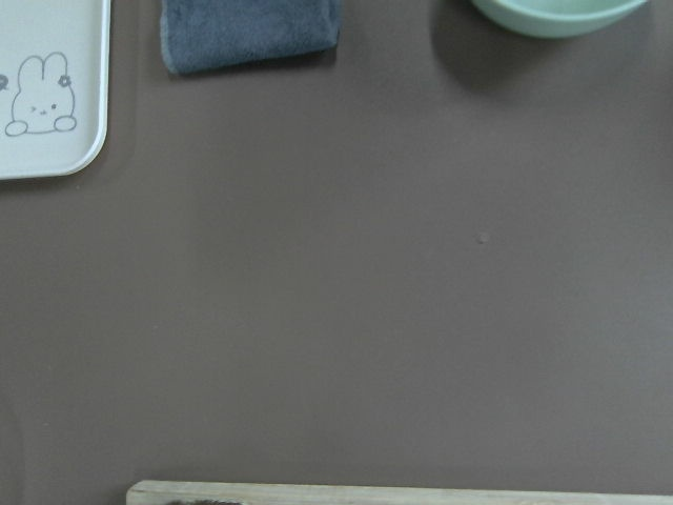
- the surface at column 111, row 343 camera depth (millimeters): 346
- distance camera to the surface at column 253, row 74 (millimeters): 349
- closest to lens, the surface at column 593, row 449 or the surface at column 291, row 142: surface at column 593, row 449
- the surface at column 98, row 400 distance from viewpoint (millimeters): 344
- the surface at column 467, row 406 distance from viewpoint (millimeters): 301
